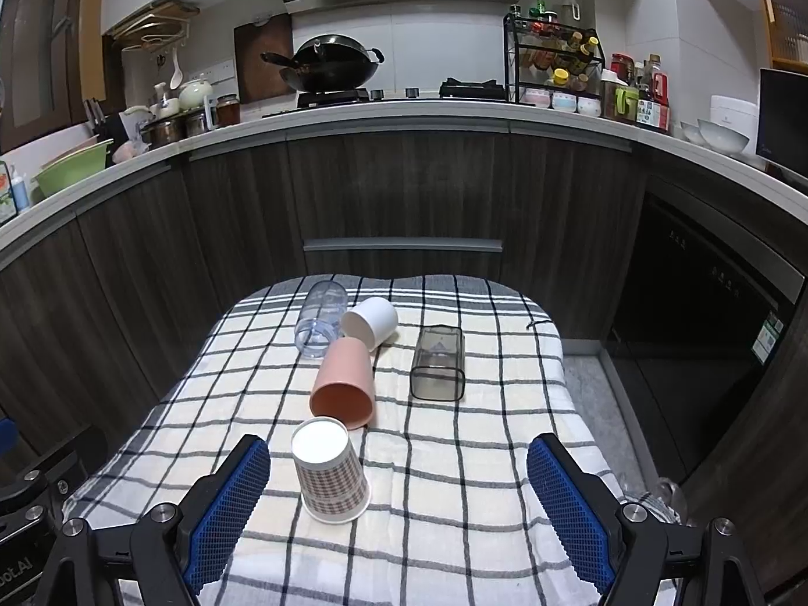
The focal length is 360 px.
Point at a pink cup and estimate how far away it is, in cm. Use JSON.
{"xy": [345, 354], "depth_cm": 43.3}
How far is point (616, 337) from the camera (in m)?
1.014
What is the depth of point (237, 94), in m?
1.178
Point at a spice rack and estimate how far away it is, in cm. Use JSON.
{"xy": [523, 44], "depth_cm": 85.5}
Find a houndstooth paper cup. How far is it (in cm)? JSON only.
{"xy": [335, 488], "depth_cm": 29.4}
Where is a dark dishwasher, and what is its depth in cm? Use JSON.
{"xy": [701, 320], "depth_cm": 56.5}
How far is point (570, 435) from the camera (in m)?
0.388
